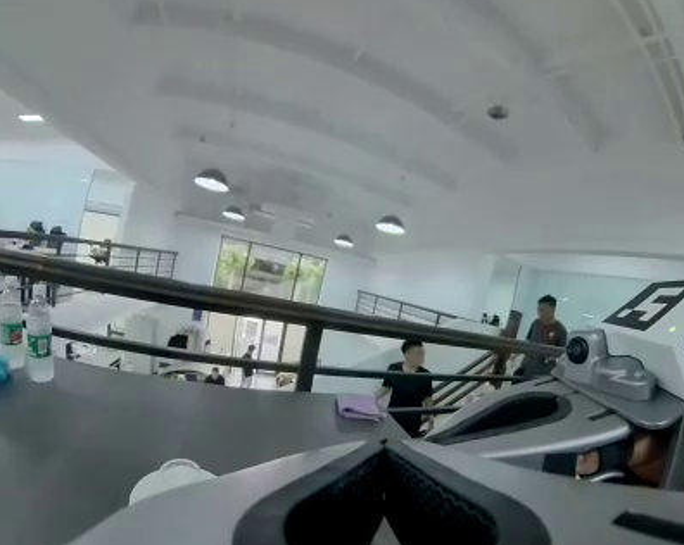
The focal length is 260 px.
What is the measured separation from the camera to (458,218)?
15.167 feet

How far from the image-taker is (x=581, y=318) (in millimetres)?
3498

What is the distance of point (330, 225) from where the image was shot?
699.1cm

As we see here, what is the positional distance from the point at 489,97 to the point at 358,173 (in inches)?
120.39

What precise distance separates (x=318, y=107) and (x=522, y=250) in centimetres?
380.7

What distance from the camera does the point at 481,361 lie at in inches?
117.49

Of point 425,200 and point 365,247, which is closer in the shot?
point 425,200

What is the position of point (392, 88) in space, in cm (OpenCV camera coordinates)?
(58.5, -243.7, 308.8)

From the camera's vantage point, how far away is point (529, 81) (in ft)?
7.057

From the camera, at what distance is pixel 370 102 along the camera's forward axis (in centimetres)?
354.4

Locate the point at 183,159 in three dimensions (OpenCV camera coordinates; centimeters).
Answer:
(-376.9, -272.3, 576.3)

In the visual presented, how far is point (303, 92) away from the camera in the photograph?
11.974 feet

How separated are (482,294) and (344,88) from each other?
399.7 centimetres

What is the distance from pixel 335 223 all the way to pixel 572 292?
5734 mm

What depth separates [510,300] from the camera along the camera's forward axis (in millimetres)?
4699

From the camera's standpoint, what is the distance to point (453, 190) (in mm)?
4894

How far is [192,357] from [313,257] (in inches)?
255.99

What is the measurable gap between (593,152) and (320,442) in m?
4.342

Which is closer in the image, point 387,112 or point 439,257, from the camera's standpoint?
point 387,112

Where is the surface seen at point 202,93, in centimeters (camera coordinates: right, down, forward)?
(-236.8, -299.6, 385.6)

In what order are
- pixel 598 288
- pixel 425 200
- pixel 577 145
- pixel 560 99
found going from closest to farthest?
pixel 560 99 → pixel 577 145 → pixel 598 288 → pixel 425 200

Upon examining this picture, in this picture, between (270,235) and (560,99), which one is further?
(270,235)

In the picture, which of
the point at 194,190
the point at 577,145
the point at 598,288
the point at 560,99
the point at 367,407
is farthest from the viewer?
the point at 194,190
